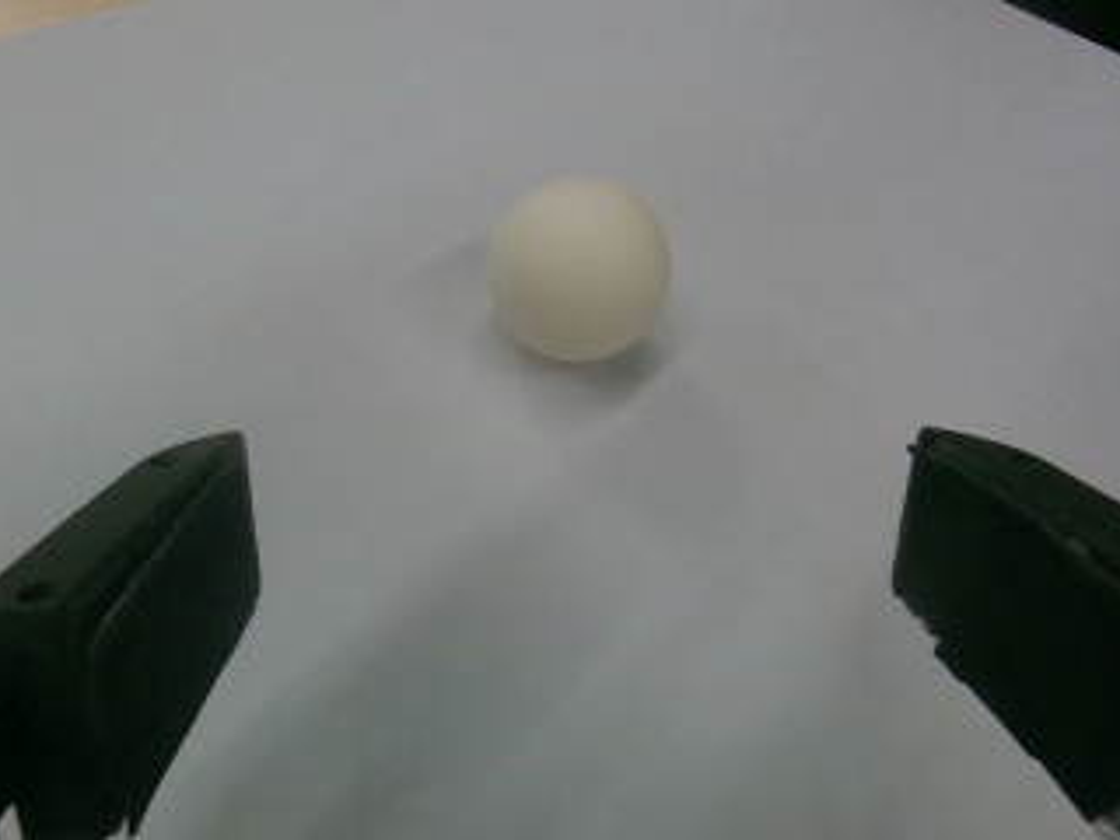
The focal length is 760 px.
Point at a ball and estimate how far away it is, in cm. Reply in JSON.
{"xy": [582, 267], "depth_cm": 15.2}
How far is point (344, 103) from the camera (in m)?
0.229
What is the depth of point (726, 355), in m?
0.187
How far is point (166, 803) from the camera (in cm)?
11.9
